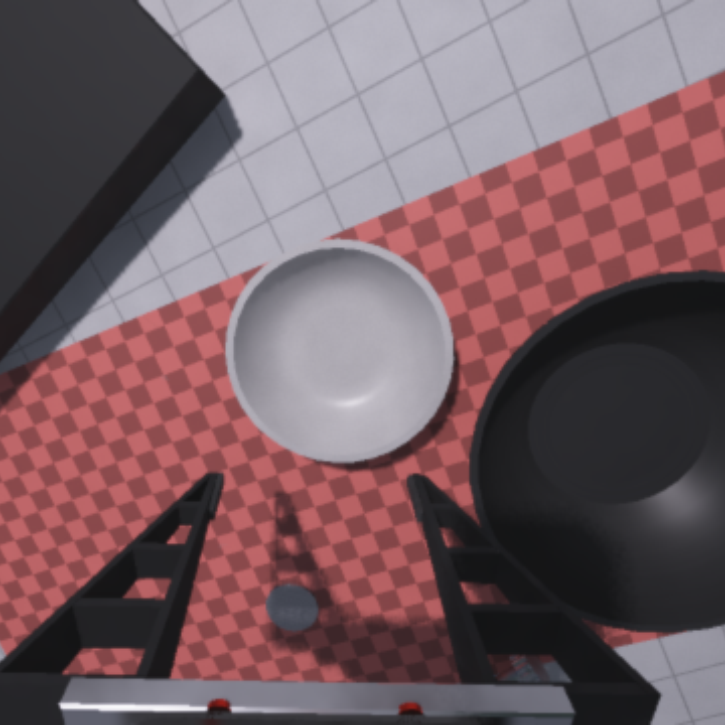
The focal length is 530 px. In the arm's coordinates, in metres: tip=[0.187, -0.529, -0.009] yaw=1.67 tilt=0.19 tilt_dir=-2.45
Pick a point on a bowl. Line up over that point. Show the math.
Bowl: pixel (339, 351)
Going straight down, the gripper lands at: (324, 439)
Error right in the image ≈ 0.004 m
Error up in the image ≈ 0.034 m
Image right, in the arm's axes = (cos(yaw), sin(yaw)) = (cos(1.67), sin(1.67)) = (-0.099, 0.995)
Image up, in the arm's axes = (-sin(yaw), cos(yaw)) = (-0.995, -0.099)
Move = error right × image right + error up × image up = 0.004 × (-0.099, 0.995) + 0.034 × (-0.995, -0.099) = (-0.034, 0.001) m
Goal = tip + move = (0.187, -0.529) + (-0.034, 0.001) = (0.153, -0.528) m
Distance to move = √((-0.034)² + 0.001²) = 0.034 m
Lined up before the move (within 0.02 m)? 0.034 ≥ 0.02, so no
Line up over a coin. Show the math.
Coin: pixel (293, 607)
Going straight down, the gripper lands at: (324, 439)
Error right in the image ≈ -0.016 m
Error up in the image ≈ -0.091 m
Image right, in the arm's axes = (cos(yaw), sin(yaw)) = (cos(1.67), sin(1.67)) = (-0.099, 0.995)
Image up, in the arm's axes = (-sin(yaw), cos(yaw)) = (-0.995, -0.099)
Move = error right × image right + error up × image up = -0.016 × (-0.099, 0.995) + (-0.091) × (-0.995, -0.099) = (0.092, -0.007) m
Goal = tip + move = (0.187, -0.529) + (0.092, -0.007) = (0.279, -0.536) m
Distance to move = √(0.092² + (-0.007)²) = 0.092 m
Lined up before the move (within 0.02 m)? 0.092 ≥ 0.02, so no
